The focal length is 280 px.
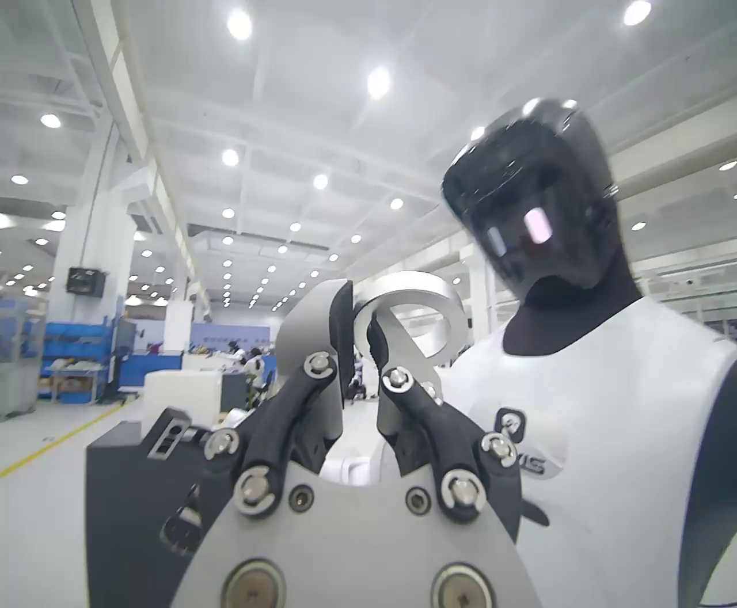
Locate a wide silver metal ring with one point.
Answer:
(423, 299)

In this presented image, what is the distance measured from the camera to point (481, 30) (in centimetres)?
302.8

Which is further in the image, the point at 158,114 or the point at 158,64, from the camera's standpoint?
the point at 158,114

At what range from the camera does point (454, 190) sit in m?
0.346

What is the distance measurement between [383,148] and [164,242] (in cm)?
578.6

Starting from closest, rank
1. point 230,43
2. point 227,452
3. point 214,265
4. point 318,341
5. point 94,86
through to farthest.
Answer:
1. point 227,452
2. point 318,341
3. point 230,43
4. point 94,86
5. point 214,265

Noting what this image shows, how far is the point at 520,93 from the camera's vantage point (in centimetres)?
367.7

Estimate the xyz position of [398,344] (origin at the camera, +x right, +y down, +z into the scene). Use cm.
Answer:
(1.6, 1.5, 11.1)

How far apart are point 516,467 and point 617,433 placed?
208mm

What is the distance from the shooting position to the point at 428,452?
0.072 meters

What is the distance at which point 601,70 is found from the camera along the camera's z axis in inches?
126.33

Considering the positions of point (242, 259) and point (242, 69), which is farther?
point (242, 259)

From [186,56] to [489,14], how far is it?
3858 mm

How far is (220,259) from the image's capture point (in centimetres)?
789.3

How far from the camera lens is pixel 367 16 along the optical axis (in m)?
3.005

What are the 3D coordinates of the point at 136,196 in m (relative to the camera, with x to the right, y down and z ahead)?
(-4.065, -2.034, 4.807)

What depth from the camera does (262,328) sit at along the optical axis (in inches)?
309.50

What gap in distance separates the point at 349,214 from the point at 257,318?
13.443 ft
